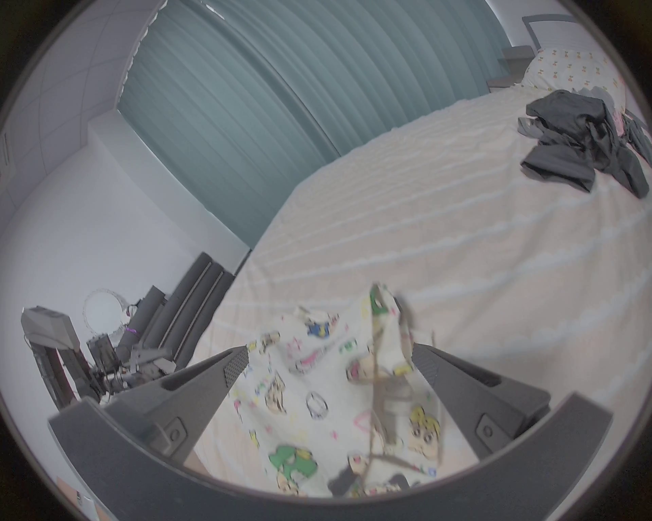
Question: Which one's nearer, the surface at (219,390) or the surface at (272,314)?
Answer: The surface at (219,390).

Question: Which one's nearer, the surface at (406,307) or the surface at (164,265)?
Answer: The surface at (406,307).

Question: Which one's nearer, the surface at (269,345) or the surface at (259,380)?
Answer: The surface at (259,380).

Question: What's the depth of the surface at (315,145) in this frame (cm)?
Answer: 123.6 cm.

